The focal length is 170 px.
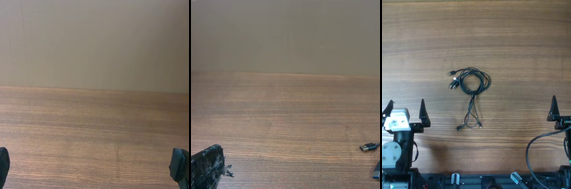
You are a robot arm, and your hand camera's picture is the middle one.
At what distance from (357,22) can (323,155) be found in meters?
0.430

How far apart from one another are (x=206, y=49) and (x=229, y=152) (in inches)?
17.82

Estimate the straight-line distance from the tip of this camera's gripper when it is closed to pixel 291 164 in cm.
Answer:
21.5

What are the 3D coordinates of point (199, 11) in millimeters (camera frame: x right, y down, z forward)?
(-272, -265, 580)

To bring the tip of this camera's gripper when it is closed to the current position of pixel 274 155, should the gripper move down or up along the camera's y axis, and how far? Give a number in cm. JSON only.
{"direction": "down", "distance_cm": 7.6}

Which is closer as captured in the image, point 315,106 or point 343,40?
point 315,106

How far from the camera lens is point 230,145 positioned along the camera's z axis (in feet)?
1.115

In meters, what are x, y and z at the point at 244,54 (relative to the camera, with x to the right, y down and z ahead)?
(-0.144, -0.143, 0.632)

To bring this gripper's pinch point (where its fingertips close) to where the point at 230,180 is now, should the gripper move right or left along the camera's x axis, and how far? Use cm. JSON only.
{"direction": "left", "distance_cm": 9.6}

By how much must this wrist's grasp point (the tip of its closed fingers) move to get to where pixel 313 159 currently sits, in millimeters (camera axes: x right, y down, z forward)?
(38, 80, 200)

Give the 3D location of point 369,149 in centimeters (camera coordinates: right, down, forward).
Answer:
(15.6, 10.3, 29.9)

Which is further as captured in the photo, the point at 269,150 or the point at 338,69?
the point at 338,69

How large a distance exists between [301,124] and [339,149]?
104mm

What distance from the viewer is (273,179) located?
10.59 inches

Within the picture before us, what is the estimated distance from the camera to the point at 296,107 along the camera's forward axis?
436 mm

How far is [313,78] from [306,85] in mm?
65

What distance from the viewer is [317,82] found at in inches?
22.00

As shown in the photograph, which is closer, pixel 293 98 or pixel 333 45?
pixel 293 98

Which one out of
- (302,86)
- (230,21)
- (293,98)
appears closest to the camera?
(293,98)

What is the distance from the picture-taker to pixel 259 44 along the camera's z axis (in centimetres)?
60.4

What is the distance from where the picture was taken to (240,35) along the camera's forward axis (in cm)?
59.9

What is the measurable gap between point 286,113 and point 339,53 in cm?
30.8

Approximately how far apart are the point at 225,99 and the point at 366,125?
373 mm

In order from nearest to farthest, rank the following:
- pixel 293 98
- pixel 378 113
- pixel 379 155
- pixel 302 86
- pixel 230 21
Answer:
1. pixel 379 155
2. pixel 378 113
3. pixel 293 98
4. pixel 302 86
5. pixel 230 21

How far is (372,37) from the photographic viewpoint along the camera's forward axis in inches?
20.82

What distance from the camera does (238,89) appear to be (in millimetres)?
541

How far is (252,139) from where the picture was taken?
0.348 metres
